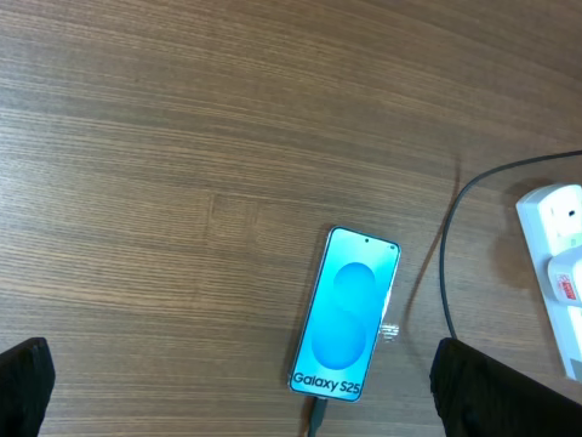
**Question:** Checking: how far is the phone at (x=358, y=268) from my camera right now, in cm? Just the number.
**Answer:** 34.1

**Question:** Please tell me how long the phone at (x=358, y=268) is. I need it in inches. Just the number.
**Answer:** 5.7

